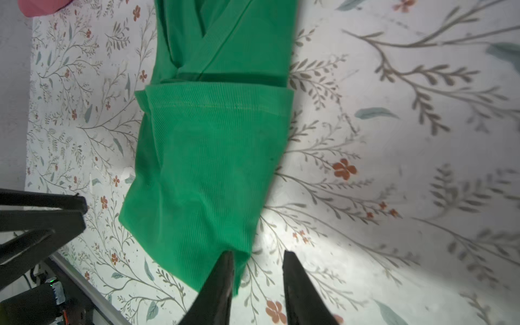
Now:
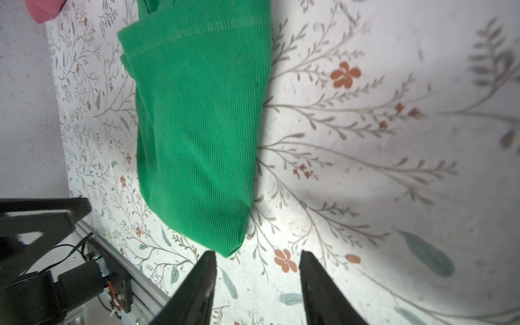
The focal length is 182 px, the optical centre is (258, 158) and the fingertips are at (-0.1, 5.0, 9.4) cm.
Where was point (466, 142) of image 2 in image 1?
[426, 242]
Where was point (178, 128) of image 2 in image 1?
[192, 178]
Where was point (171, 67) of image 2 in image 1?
[195, 125]
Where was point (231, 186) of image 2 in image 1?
[233, 236]
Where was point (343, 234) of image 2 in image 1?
[331, 296]
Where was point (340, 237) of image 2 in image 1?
[328, 298]
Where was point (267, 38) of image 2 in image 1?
[287, 126]
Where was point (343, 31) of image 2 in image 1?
[346, 136]
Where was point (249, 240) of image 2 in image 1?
[243, 288]
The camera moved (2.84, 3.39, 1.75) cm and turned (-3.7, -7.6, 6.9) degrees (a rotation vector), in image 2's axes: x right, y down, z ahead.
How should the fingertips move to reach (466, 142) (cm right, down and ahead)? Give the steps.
Match in image 1: (426, 242)
Lens distortion: small, but non-square pixels can throw off triangulation
Depth ~ 7.8 cm
Right of the camera = (x - centre x) * depth / focal length = (466 - 258) * 7.8 / 182 = 8.9 cm
Down from the camera = (y - centre y) * depth / focal length = (142 - 158) * 7.8 / 182 = -0.7 cm
From the fingertips = (right, down, depth) - fingertips = (8.9, -0.7, 7.8) - (-0.1, 5.0, 9.4) = (9.0, -5.7, -1.6) cm
Would closing now pinch that exact spot? no
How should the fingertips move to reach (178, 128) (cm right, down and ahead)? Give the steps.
Match in image 1: (192, 178)
Lens distortion: small, but non-square pixels can throw off triangulation
Depth ~ 14.3 cm
Right of the camera ~ -6.3 cm
Down from the camera ~ -2.2 cm
From the fingertips = (right, down, depth) - fingertips = (-6.3, -2.2, 14.3) - (-0.1, 5.0, 9.4) = (-6.2, -7.2, 4.9) cm
Would closing now pinch that exact spot? no
